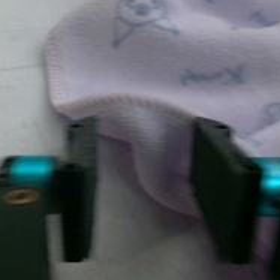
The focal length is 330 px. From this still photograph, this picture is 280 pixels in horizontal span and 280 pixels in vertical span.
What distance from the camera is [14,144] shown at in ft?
0.40

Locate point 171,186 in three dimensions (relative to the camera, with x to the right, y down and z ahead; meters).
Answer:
(0.010, 0.015, 0.105)

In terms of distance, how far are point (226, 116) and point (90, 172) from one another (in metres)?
0.07

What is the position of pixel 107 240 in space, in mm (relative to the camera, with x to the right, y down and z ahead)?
(-12, 35, 115)

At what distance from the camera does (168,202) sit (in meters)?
0.11

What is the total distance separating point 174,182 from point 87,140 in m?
0.03

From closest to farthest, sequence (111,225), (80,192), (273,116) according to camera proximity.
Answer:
(80,192) → (111,225) → (273,116)

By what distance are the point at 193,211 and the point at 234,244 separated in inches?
1.43

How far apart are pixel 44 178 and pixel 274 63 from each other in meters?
0.12

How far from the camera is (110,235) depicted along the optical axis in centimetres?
11.6

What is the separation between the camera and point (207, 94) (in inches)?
5.26

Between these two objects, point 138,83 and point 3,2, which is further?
point 3,2

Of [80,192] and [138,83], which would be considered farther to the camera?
[138,83]

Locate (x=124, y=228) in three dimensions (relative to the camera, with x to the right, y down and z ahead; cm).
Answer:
(-0.6, 3.2, 11.9)

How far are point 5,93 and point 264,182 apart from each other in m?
0.11

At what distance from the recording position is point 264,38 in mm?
153

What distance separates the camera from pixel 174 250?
12.1 cm

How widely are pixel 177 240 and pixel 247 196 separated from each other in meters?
0.06

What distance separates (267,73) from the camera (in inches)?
5.91

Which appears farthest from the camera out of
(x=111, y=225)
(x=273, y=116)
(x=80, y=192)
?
(x=273, y=116)

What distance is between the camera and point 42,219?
6.2cm

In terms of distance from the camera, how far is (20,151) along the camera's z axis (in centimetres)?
12.1
